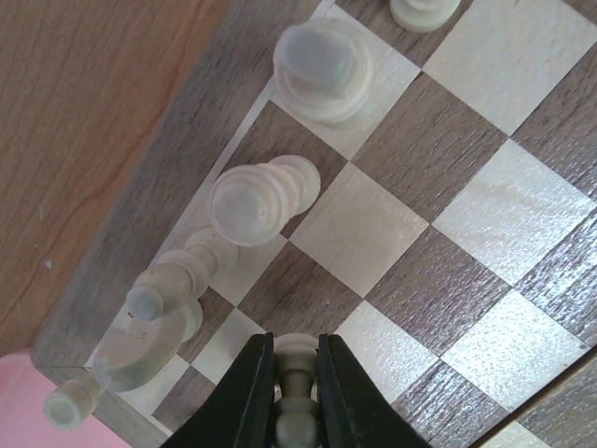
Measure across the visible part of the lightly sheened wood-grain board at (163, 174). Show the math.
True size: about 2.0 cm
Opposite edges: (141, 160), (192, 193)
Size in the image = sqrt((192 - 141)^2 + (193 - 160)^2) = 61 px
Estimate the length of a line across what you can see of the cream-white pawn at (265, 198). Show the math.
True size: about 1.4 cm
Opposite edges: (257, 164), (274, 236)
Size in the image = sqrt((274 - 257)^2 + (236 - 164)^2) = 74 px
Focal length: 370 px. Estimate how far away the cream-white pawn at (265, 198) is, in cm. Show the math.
Depth = focal length * true size / size in the image = 370 * 1.4 / 74 = 7.0 cm
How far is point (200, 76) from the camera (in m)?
0.109
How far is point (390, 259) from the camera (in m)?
0.110
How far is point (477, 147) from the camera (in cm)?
9.8
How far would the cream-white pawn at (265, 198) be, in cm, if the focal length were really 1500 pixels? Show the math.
Depth = focal length * true size / size in the image = 1500 * 1.4 / 74 = 28.4 cm
